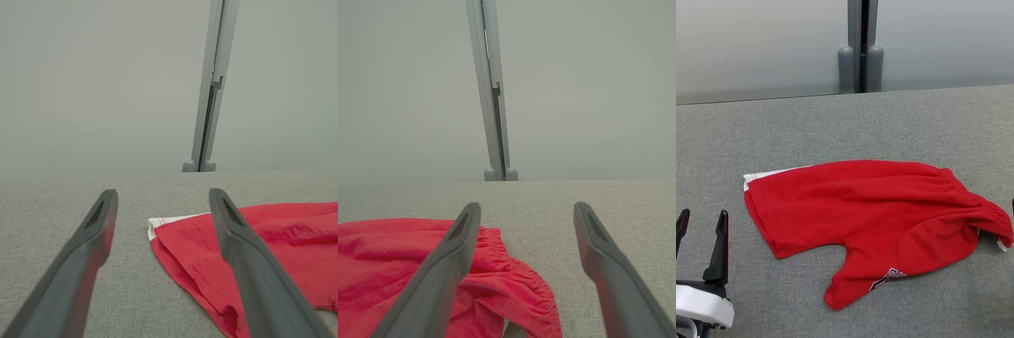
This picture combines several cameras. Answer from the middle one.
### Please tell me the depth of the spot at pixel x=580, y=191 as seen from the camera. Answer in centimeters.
From the lens, the spot at pixel x=580, y=191 is about 39.9 centimeters away.

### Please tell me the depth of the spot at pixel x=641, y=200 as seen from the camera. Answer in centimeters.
From the lens, the spot at pixel x=641, y=200 is about 36.0 centimeters away.

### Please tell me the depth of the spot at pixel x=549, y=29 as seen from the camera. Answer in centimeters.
From the lens, the spot at pixel x=549, y=29 is about 59.4 centimeters away.

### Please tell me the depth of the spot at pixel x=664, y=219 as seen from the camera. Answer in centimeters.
From the lens, the spot at pixel x=664, y=219 is about 31.0 centimeters away.

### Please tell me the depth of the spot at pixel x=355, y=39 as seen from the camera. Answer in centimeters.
From the lens, the spot at pixel x=355, y=39 is about 66.8 centimeters away.

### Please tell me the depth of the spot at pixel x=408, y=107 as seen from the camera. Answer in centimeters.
From the lens, the spot at pixel x=408, y=107 is about 73.4 centimeters away.

